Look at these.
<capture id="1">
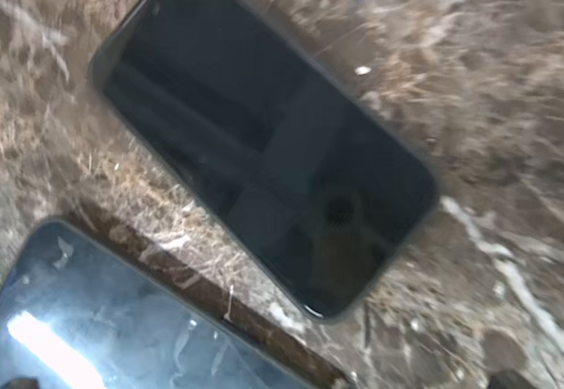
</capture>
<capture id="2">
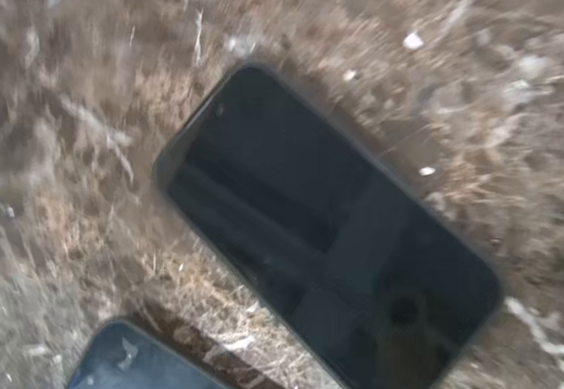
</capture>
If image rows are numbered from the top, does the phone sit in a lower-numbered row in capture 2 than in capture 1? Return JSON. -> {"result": "no"}
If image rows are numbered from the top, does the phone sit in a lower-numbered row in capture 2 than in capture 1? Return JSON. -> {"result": "no"}
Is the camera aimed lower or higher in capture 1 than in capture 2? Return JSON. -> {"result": "lower"}
